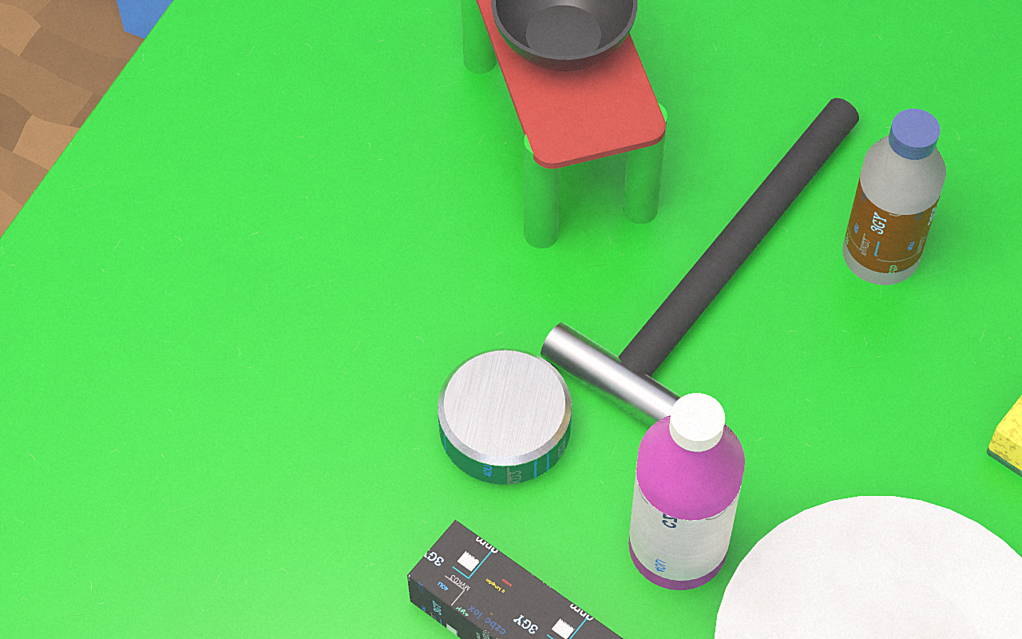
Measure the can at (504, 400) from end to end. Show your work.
Actual span: about 8.8 cm
Edges: (504, 348), (504, 484)
Span in the image = 484 - 348 = 136 px
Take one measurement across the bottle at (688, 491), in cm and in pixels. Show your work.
Actual span: about 6.0 cm
Edges: (635, 485), (738, 497)
Span in the image = sqrt((738 - 635)^2 + (497 - 485)^2) = 104 px
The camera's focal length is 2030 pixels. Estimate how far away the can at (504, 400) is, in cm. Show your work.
Depth = focal length * actual span / span in the image = 2030 * 8.8 / 136 = 131.4 cm
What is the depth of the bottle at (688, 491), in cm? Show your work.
Depth = focal length * actual span / span in the image = 2030 * 6.0 / 104 = 117.1 cm
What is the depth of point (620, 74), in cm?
132.2
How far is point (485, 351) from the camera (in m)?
1.305
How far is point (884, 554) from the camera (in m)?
1.255
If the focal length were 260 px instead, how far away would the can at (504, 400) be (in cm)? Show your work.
Depth = focal length * actual span / span in the image = 260 * 8.8 / 136 = 16.8 cm
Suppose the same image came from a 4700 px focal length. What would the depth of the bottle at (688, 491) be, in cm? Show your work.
Depth = focal length * actual span / span in the image = 4700 * 6.0 / 104 = 271.2 cm
